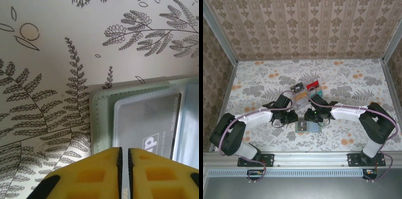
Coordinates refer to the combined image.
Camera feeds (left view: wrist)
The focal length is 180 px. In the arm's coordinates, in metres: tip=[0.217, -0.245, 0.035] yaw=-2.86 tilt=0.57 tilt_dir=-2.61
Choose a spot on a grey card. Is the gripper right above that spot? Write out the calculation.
Grey card: pixel (150, 123)
Where the gripper would land: (108, 137)
Gap right in the image: about 0.034 m
Gap up in the image: about 0.001 m
Image right, in the arm's axes = (cos(yaw), sin(yaw)) = (cos(-2.86), sin(-2.86)) = (-0.961, -0.278)
Image up, in the arm's axes = (-sin(yaw), cos(yaw)) = (0.278, -0.961)
Move = gap right * image right + gap up * image up = 0.034 * (-0.961, -0.278) + 0.001 * (0.278, -0.961) = (-0.032, -0.010) m
New position = tip + move = (0.217, -0.245) + (-0.032, -0.010) = (0.185, -0.255) m
Distance to move = sqrt((-0.032)^2 + (-0.010)^2) = 0.034 m
Lined up (within 0.02 m)? 0.034 >= 0.02, so no
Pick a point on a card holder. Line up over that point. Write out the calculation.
Card holder: pixel (102, 118)
Where the gripper would land: (108, 137)
Gap right in the image: about -0.003 m
Gap up in the image: about 0.013 m
Image right, in the arm's axes = (cos(yaw), sin(yaw)) = (cos(-2.86), sin(-2.86)) = (-0.961, -0.278)
Image up, in the arm's axes = (-sin(yaw), cos(yaw)) = (0.278, -0.961)
Move = gap right * image right + gap up * image up = -0.003 * (-0.961, -0.278) + 0.013 * (0.278, -0.961) = (0.006, -0.012) m
New position = tip + move = (0.217, -0.245) + (0.006, -0.012) = (0.223, -0.257) m
Distance to move = sqrt(0.006^2 + (-0.012)^2) = 0.013 m
Lined up before moving (within 0.02 m)? 0.013 < 0.02, so yes
